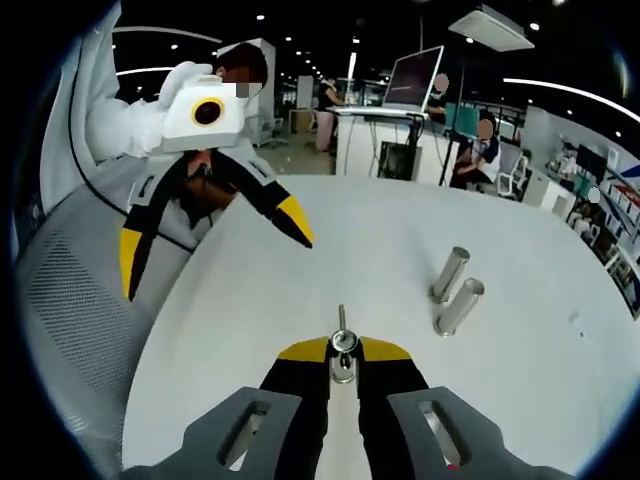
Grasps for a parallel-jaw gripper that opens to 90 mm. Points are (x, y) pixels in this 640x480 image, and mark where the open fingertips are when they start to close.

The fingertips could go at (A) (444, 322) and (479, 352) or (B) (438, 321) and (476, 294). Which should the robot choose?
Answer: B

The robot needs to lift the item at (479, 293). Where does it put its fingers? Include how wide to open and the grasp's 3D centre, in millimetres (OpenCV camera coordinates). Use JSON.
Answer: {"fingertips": [[443, 294], [477, 321]], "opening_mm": 42, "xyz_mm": [114, 56, 160]}

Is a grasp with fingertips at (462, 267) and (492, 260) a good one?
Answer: No

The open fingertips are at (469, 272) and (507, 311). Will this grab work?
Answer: No

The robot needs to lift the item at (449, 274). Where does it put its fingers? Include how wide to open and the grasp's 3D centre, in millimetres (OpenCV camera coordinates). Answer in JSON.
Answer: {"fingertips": [[433, 265], [467, 284]], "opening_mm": 42, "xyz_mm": [121, 31, 194]}

